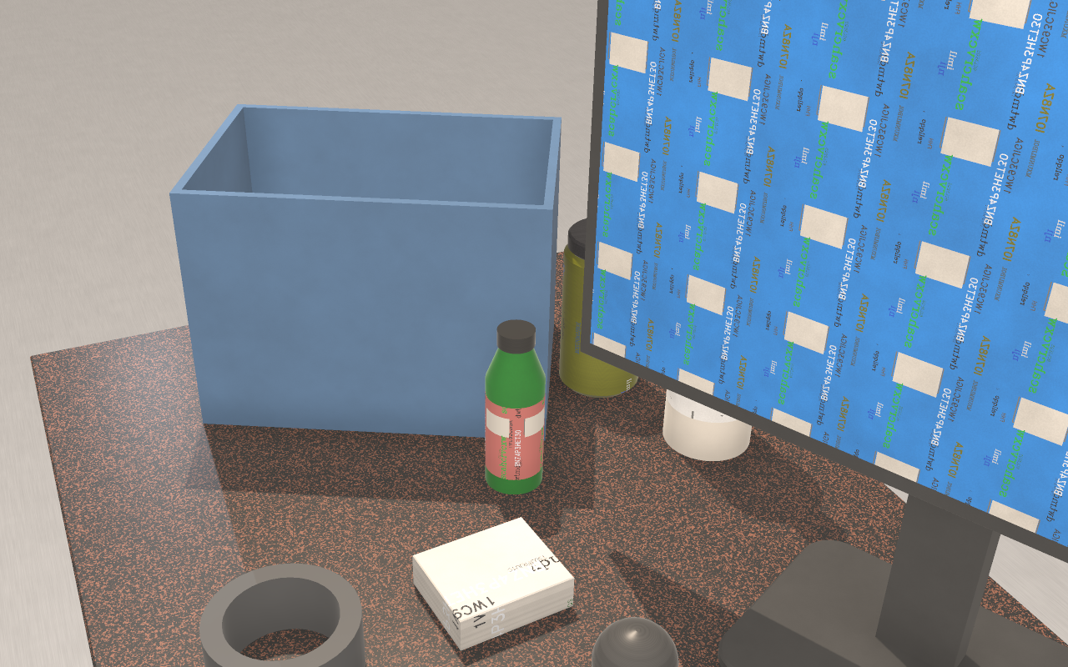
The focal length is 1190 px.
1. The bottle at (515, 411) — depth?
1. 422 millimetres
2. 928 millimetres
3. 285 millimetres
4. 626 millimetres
2. 928 millimetres
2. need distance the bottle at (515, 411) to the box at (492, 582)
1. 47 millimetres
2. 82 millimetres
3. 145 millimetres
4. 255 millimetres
3. 145 millimetres
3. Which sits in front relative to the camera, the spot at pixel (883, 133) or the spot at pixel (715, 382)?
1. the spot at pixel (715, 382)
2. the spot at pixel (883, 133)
2. the spot at pixel (883, 133)
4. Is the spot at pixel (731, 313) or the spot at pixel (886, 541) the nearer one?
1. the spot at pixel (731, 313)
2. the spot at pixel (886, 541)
1. the spot at pixel (731, 313)
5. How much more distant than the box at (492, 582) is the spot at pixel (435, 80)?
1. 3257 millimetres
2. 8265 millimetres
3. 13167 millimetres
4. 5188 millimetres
1. 3257 millimetres
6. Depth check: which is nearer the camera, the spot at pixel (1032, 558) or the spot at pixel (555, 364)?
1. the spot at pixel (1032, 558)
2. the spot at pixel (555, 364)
2. the spot at pixel (555, 364)
